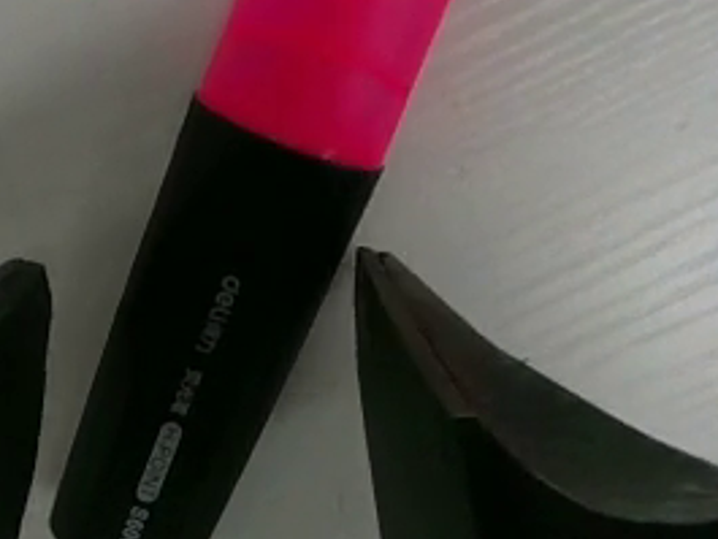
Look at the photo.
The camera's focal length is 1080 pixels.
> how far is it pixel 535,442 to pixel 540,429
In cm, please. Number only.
0.3
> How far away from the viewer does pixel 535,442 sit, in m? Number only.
0.085
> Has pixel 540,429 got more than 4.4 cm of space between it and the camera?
Yes
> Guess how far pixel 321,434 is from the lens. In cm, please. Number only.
17.2
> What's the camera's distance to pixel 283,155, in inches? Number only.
5.4
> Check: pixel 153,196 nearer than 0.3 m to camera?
Yes
